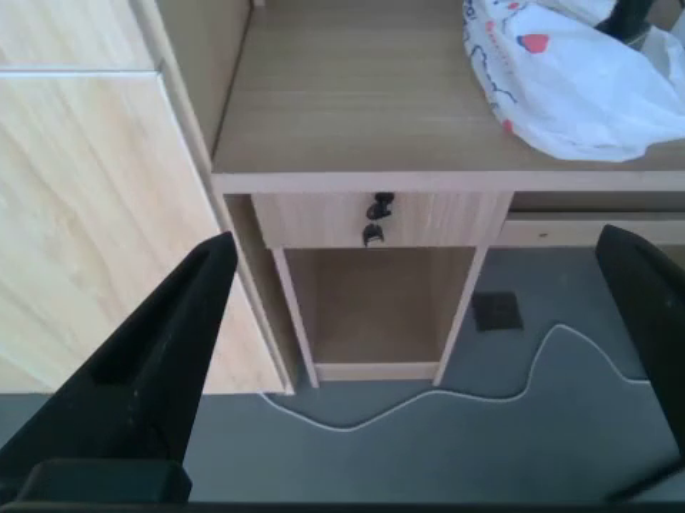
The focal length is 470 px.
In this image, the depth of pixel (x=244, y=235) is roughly 59.7 cm.
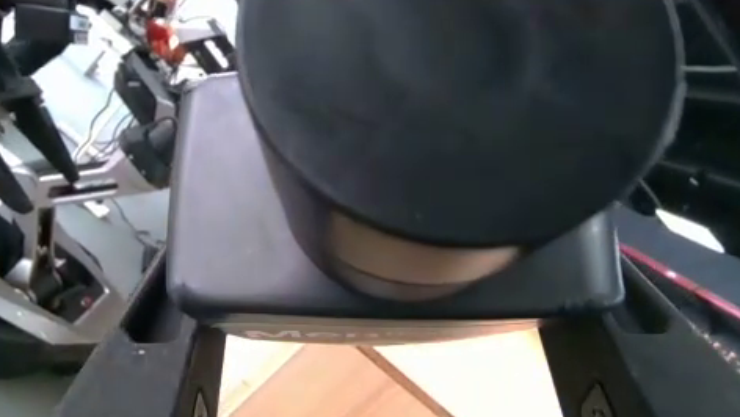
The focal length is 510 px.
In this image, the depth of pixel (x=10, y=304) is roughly 111.5 cm.
